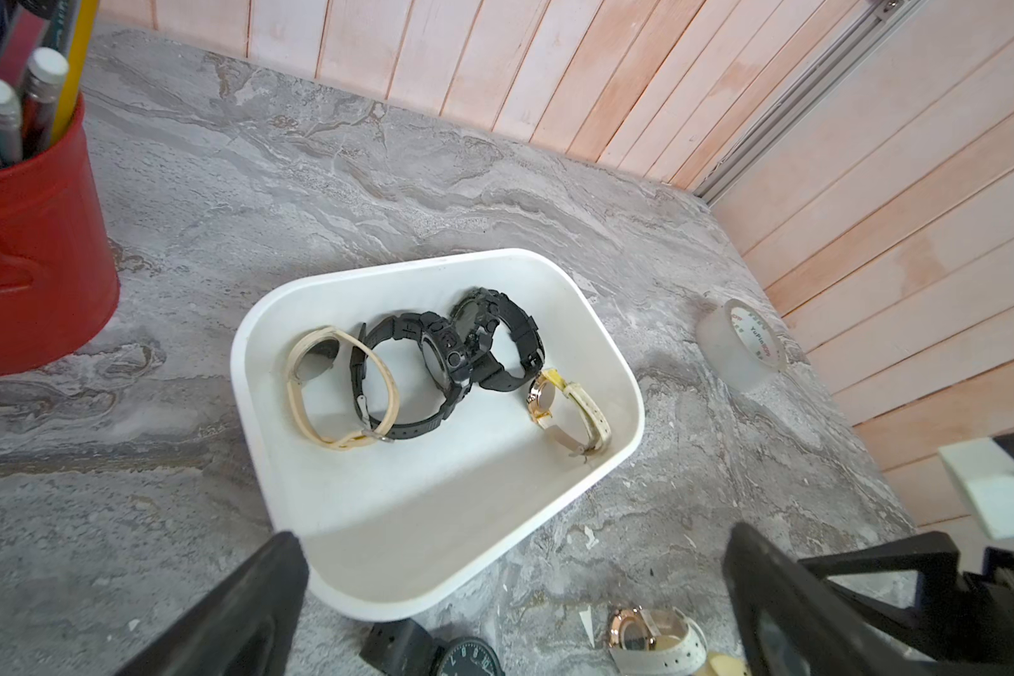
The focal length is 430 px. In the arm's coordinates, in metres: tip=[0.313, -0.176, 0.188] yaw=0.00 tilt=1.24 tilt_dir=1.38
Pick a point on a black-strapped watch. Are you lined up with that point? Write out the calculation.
Black-strapped watch: pixel (484, 306)
Where the gripper would land if lowered vertically: (384, 617)
Gap right in the image ≈ 0.038 m
Gap up in the image ≈ 0.171 m
Image right, in the arm's axes = (cos(yaw), sin(yaw)) = (cos(0.00), sin(0.00)) = (1.000, 0.000)
Image up, in the arm's axes = (-sin(yaw), cos(yaw)) = (0.000, 1.000)
Move = gap right × image right + gap up × image up = 0.038 × (1.000, 0.000) + 0.171 × (0.000, 1.000) = (0.038, 0.171) m
New position = tip + move = (0.313, -0.176) + (0.038, 0.171) = (0.351, -0.005) m
Distance to move = √(0.038² + 0.171²) = 0.175 m
Lined up (within 0.02 m)? 0.175 ≥ 0.02, so no
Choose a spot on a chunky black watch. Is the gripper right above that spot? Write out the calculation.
Chunky black watch: pixel (400, 650)
Where the gripper would land if lowered vertically: (384, 617)
Gap right in the image ≈ 0.017 m
Gap up in the image ≈ -0.007 m
Image right, in the arm's axes = (cos(yaw), sin(yaw)) = (cos(0.00), sin(0.00)) = (1.000, 0.000)
Image up, in the arm's axes = (-sin(yaw), cos(yaw)) = (0.000, 1.000)
Move = gap right × image right + gap up × image up = 0.017 × (1.000, 0.000) + (-0.007) × (0.000, 1.000) = (0.017, -0.007) m
New position = tip + move = (0.313, -0.176) + (0.017, -0.007) = (0.330, -0.183) m
Distance to move = √(0.017² + (-0.007)²) = 0.018 m
Lined up (within 0.02 m)? 0.018 < 0.02, so yes
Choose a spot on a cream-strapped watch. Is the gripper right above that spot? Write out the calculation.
Cream-strapped watch: pixel (548, 381)
Where the gripper would land if lowered vertically: (384, 617)
Gap right in the image ≈ 0.104 m
Gap up in the image ≈ 0.149 m
Image right, in the arm's axes = (cos(yaw), sin(yaw)) = (cos(0.00), sin(0.00)) = (1.000, 0.000)
Image up, in the arm's axes = (-sin(yaw), cos(yaw)) = (0.000, 1.000)
Move = gap right × image right + gap up × image up = 0.104 × (1.000, 0.000) + 0.149 × (0.000, 1.000) = (0.104, 0.149) m
New position = tip + move = (0.313, -0.176) + (0.104, 0.149) = (0.417, -0.027) m
Distance to move = √(0.104² + 0.149²) = 0.182 m
Lined up (within 0.02 m)? 0.182 ≥ 0.02, so no
